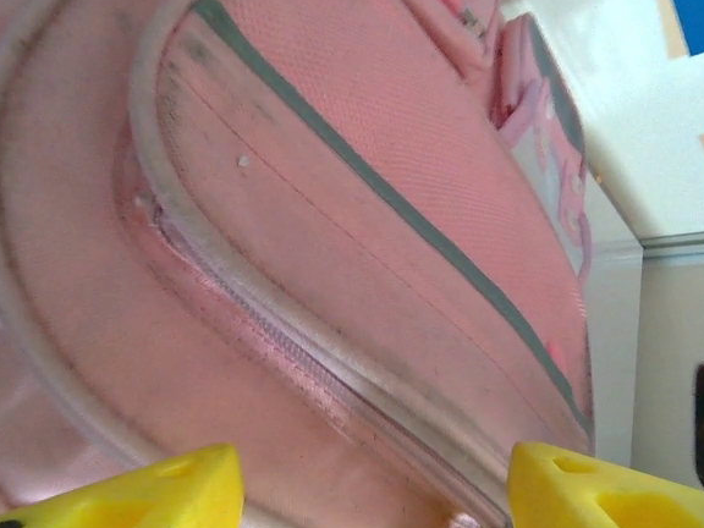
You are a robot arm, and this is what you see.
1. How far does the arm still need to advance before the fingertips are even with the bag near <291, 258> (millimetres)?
Approximately 47 mm.
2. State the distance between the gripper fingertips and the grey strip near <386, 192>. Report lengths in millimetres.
Estimated at 90 mm.
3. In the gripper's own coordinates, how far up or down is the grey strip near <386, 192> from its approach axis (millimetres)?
The up/down move of the end effector in its own frame that lines it up with the grey strip near <386, 192> is 33 mm up.
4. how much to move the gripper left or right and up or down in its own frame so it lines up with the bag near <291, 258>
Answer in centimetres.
In the gripper frame, pointing the fingers straight at the bag near <291, 258> calls for a shift of 2.2 cm to the left and 2.5 cm up.
